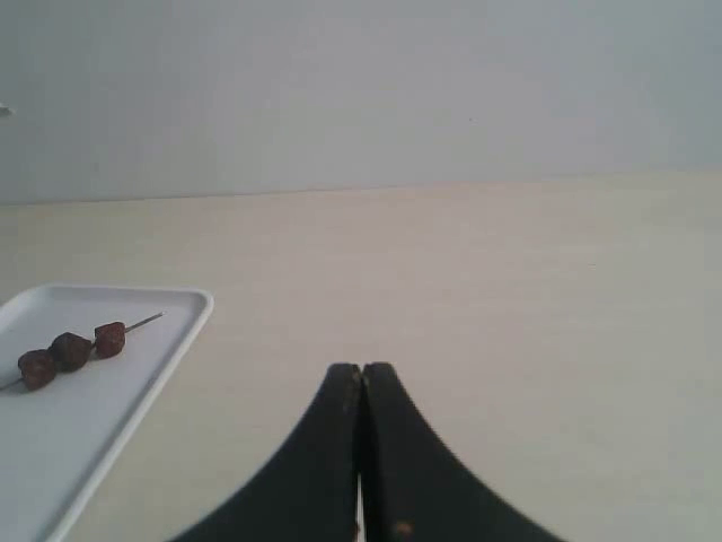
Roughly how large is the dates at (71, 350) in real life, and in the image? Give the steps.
Real size ~ 2.9 cm
Endpoints: (63, 333), (80, 368)
Apparent size = sqrt((80 - 63)**2 + (368 - 333)**2) = 39 px
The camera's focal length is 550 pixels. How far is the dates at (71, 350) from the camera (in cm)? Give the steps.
Depth = focal length * real size / apparent size = 550 * 2.9 / 39 = 40.9 cm
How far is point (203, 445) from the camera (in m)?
0.356
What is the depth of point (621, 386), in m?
0.367
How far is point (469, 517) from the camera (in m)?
0.065
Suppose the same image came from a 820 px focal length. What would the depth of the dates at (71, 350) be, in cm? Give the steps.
Depth = focal length * real size / apparent size = 820 * 2.9 / 39 = 61.0 cm
